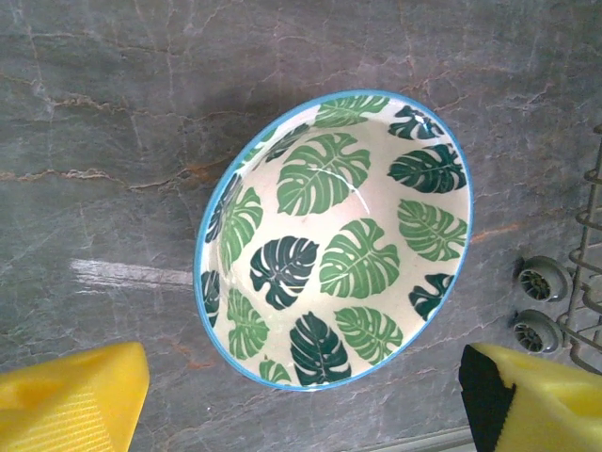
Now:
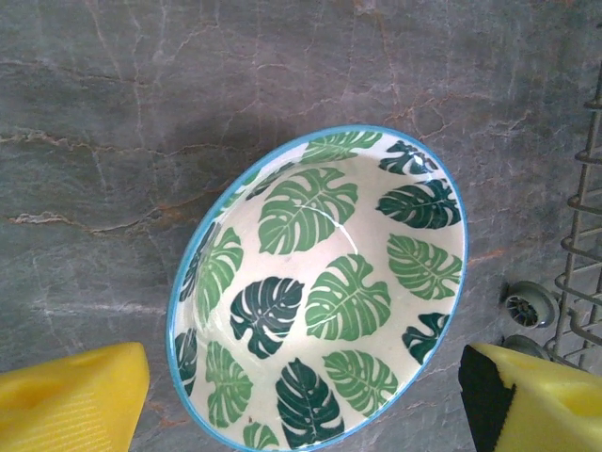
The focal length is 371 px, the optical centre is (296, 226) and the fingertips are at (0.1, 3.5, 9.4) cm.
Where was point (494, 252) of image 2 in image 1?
[509, 226]
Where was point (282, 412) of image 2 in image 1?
[295, 355]
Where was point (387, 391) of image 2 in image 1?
[392, 343]
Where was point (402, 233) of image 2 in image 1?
[411, 197]
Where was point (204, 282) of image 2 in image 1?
[227, 236]
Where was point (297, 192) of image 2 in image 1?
[313, 157]
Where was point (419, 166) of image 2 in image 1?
[425, 131]
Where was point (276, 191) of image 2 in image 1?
[293, 155]
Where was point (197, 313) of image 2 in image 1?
[220, 260]
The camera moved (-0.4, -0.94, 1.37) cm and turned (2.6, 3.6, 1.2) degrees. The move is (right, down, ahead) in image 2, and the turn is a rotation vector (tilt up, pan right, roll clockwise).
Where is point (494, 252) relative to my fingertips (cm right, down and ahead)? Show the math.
Match in image 1: (509, 226)
Lens distortion: small
With the camera's turn undone = (509, 226) rotated by (-2.6, -3.6, -1.2) degrees = (479, 238)
Disparity in x = 479 - 494 = -15 px
Pixels from centre = 479 - 296 = 183 px
Depth = (focal length * move right - pixels from centre * move ahead) / disparity = (371 * (-0.4) - 183 * 1.37) / (-15) = (-148.4 - 250.71) / (-15) = -399.11 / (-15) = 26.6 cm
Right of the camera = (x - centre x) * depth / focal length = (494 - 296) * 26.6 / 371 = 14.2 cm
Down from the camera = (y - centre y) * depth / focal length = (252 - 226) * 26.6 / 371 = 1.9 cm
Offset = (right, down, depth) - fingertips = (14.2, 1.9, 26.6) - (0.1, 3.5, 9.4) = (14.1, -1.6, 17.2) cm
Between the fingers? no
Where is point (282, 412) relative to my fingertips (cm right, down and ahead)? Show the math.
Match in image 1: (295, 355)
Lens distortion: small
With the camera's turn undone = (295, 355) rotated by (-2.6, -3.6, -1.2) degrees = (274, 375)
Disparity in y = 375 - 412 = -37 px
Pixels from centre = 375 - 226 = 149 px
Depth = (focal length * move down - pixels from centre * move ahead) / disparity = (371 * (-0.94) - 149 * 1.37) / (-37) = (-348.74 - 204.13) / (-37) = -552.87 / (-37) = 14.9 cm
Right of the camera = (x - centre x) * depth / focal length = (282 - 296) * 14.9 / 371 = -0.6 cm
Down from the camera = (y - centre y) * depth / focal length = (412 - 226) * 14.9 / 371 = 7.5 cm
Offset = (right, down, depth) - fingertips = (-0.6, 7.5, 14.9) - (0.1, 3.5, 9.4) = (-0.7, 4.0, 5.5) cm
Between the fingers? no
